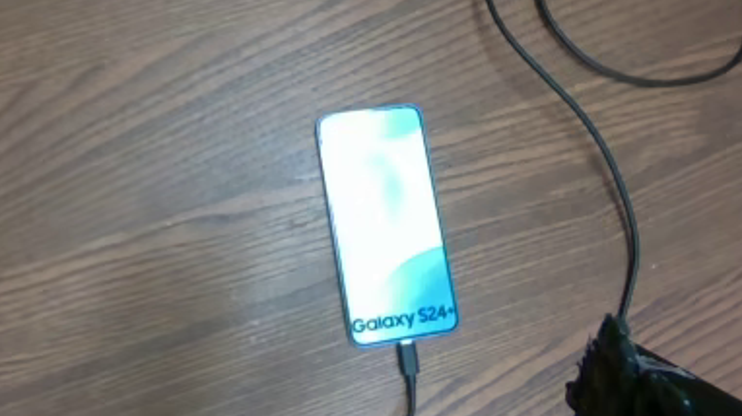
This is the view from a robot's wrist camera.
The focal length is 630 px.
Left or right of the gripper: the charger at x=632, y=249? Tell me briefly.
Right, judging by the image.
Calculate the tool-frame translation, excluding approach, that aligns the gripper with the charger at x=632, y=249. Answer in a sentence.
Shift 9.6in right and 7.7in down.
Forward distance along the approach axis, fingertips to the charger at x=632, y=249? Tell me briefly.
11.9in in the pointing direction.
